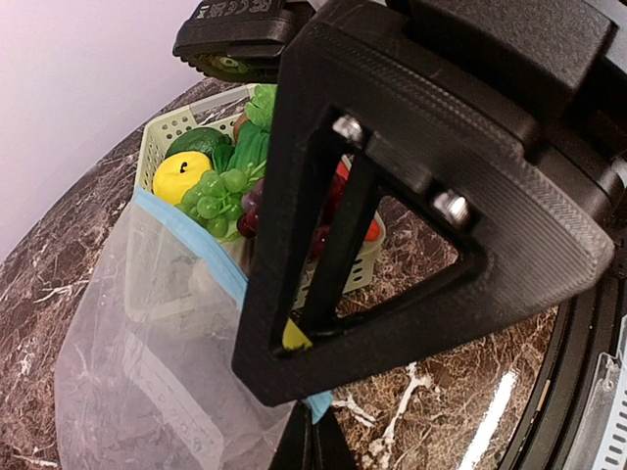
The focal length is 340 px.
which is deeper point (243, 152) or point (318, 328) point (243, 152)
is point (565, 440) behind point (349, 146) depth-wise
(Y/N) Y
How far into the scene is point (452, 209), counting from the camera? approx. 51 mm
Which one is less deep in the scene, point (279, 323) or point (343, 400)? point (279, 323)
Give me the direct distance from point (243, 152) to point (565, 440). approx. 412 mm
